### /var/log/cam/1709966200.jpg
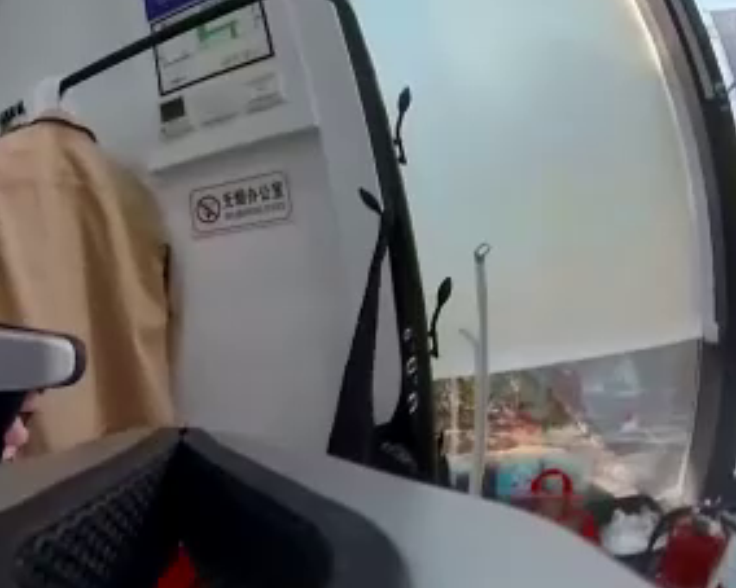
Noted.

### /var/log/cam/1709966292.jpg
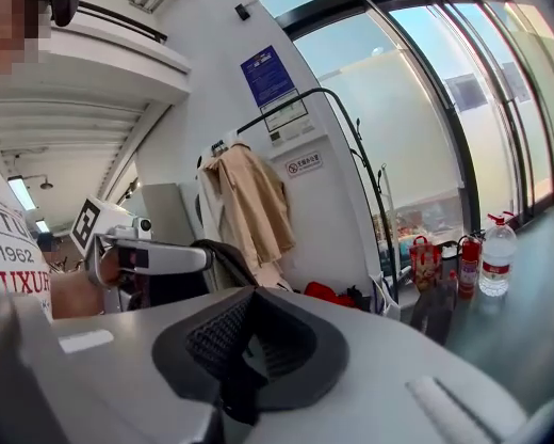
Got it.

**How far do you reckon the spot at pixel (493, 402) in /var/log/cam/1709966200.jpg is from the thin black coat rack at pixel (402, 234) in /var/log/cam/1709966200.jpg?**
around 0.979m

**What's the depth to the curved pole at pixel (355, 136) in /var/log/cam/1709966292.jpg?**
around 0.723m

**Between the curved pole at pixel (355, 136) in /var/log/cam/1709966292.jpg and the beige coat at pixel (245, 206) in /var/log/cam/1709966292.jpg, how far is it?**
around 0.674m

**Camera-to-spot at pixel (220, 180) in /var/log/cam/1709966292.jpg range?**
around 0.850m

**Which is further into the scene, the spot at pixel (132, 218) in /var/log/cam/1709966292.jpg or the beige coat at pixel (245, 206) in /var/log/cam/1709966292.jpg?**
the beige coat at pixel (245, 206) in /var/log/cam/1709966292.jpg

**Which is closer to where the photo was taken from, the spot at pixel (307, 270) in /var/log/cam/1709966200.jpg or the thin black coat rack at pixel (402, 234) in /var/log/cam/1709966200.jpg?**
the thin black coat rack at pixel (402, 234) in /var/log/cam/1709966200.jpg

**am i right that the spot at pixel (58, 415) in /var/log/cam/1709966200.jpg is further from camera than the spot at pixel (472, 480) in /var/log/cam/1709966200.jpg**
no

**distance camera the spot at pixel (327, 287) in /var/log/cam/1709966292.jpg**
around 1.106m

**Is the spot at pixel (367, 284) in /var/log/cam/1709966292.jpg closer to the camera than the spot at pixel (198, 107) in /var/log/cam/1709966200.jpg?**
no

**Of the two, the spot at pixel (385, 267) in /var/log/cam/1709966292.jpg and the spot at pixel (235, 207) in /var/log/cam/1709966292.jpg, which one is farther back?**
the spot at pixel (385, 267) in /var/log/cam/1709966292.jpg

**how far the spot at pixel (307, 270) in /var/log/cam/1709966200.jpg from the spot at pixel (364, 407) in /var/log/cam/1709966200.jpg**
around 0.376m

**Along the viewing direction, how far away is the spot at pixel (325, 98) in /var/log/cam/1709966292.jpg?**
around 0.869m

